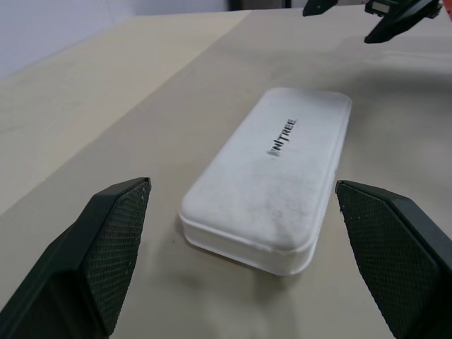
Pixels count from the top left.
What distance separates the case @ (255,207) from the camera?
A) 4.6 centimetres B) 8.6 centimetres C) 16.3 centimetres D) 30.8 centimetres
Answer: C
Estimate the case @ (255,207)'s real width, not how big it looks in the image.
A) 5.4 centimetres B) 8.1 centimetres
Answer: B
